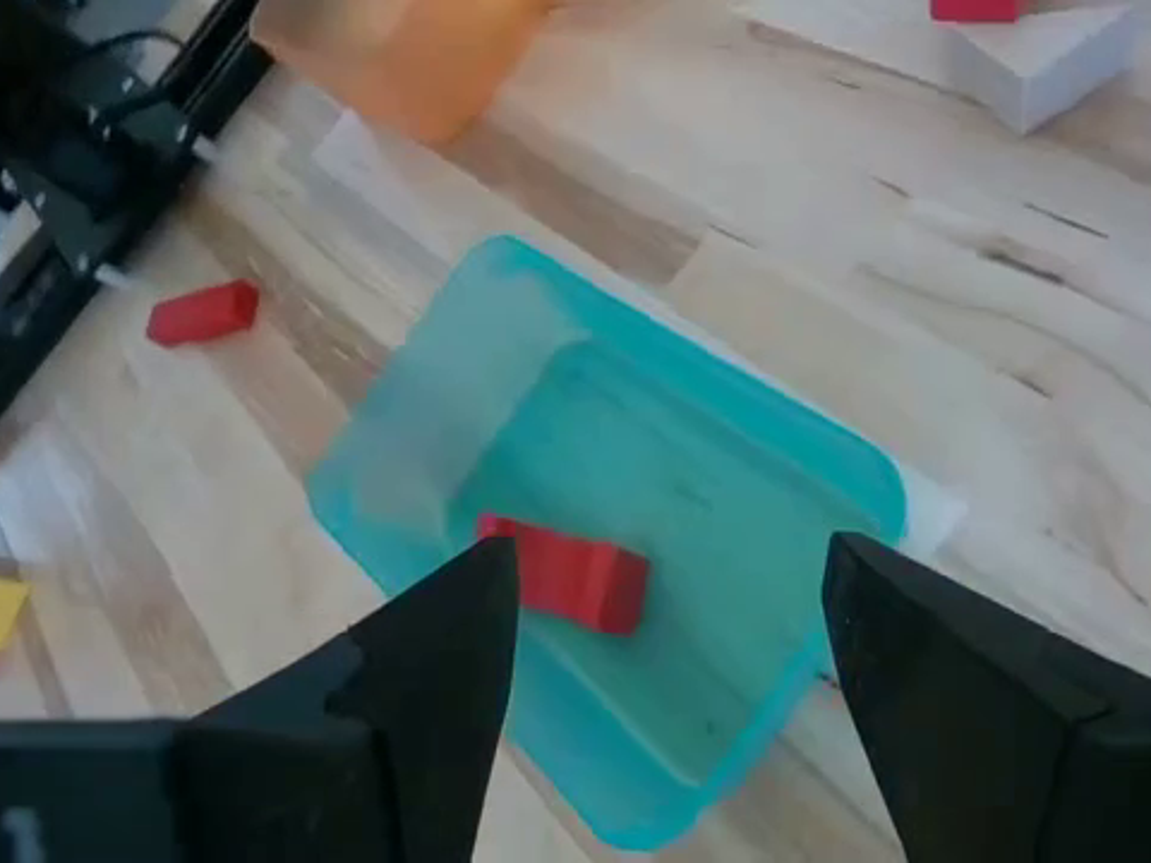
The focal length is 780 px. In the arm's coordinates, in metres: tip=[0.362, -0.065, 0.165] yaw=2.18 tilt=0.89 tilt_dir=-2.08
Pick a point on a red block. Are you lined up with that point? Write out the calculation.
Red block: at (212, 312)
Where the gripper would land if lowered straight down: (892, 682)
Offset right in the picture ≈ -0.340 m
Offset up in the picture ≈ 0.217 m
Picture right, in the arm's axes = (cos(yaw), sin(yaw)) = (cos(2.18), sin(2.18)) = (-0.572, 0.820)
Picture up, in the arm's axes = (-sin(yaw), cos(yaw)) = (-0.820, -0.572)
Move = offset right × picture right + offset up × picture up = -0.340 × (-0.572, 0.820) + 0.217 × (-0.820, -0.572) = (0.017, -0.403) m
Goal = tip + move = (0.362, -0.065) + (0.017, -0.403) = (0.379, -0.468) m
Distance to move = √(0.017² + (-0.403)²) = 0.403 m
Lined up (within 0.02 m)? 0.403 ≥ 0.02, so no
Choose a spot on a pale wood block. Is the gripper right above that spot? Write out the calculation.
Pale wood block: at (1032, 63)
Where the gripper would land if lowered straight down: (892, 682)
Offset right in the picture ≈ 0.078 m
Offset up in the picture ≈ 0.191 m
Picture right, in the arm's axes = (cos(yaw), sin(yaw)) = (cos(2.18), sin(2.18)) = (-0.572, 0.820)
Picture up, in the arm's axes = (-sin(yaw), cos(yaw)) = (-0.820, -0.572)
Move = offset right × picture right + offset up × picture up = 0.078 × (-0.572, 0.820) + 0.191 × (-0.820, -0.572) = (-0.201, -0.045) m
Goal = tip + move = (0.362, -0.065) + (-0.201, -0.045) = (0.161, -0.110) m
Distance to move = √((-0.201)² + (-0.045)²) = 0.206 m
Lined up (within 0.02 m)? 0.206 ≥ 0.02, so no
